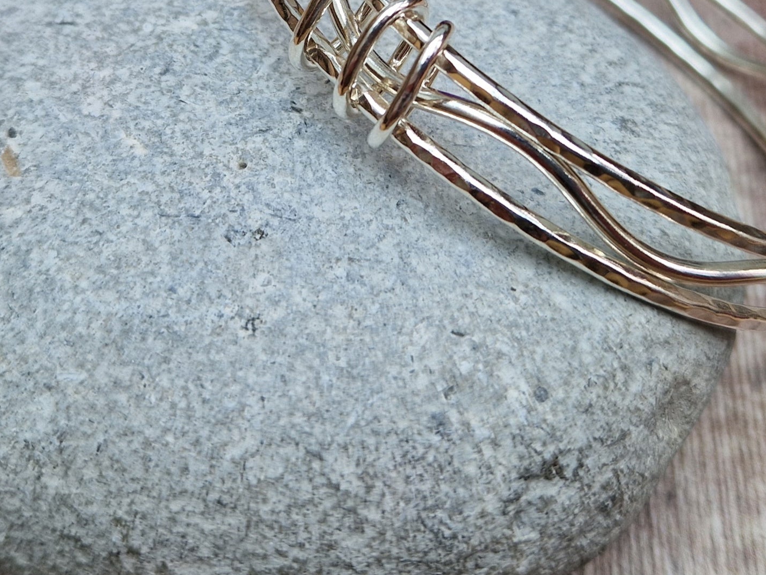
What is the depth value of the wavy silver bangle at (534, 136)? About 5.2 inches
Has the oval silver link at (411, 84) got more than 2.1 inches of space between it and the camera? Yes
So how far away from us is pixel (277, 284) in this picture? About 5.1 inches
In the actual world, the wavy silver bangle at (534, 136) is how far from pixel (681, 338)? About 1.0 inches
please estimate depth for pixel (681, 338) About 5.5 inches
What's the distance between pixel (277, 284) and the oval silver link at (411, 84)? About 0.8 inches
What is the true 3D distance from pixel (551, 291) to pixel (440, 286)? About 0.4 inches
